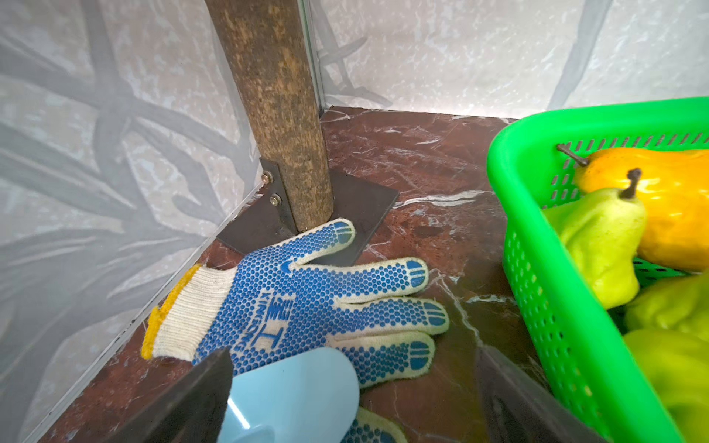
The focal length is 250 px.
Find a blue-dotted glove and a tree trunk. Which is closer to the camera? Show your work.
Blue-dotted glove: pixel (307, 306), depth ≈ 19.4 cm
Tree trunk: pixel (276, 114), depth ≈ 16.7 cm
Comparison: 16.7 < 19.4
Answer: tree trunk
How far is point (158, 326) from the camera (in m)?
0.183
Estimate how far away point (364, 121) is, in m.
0.398
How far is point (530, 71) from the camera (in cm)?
34.8
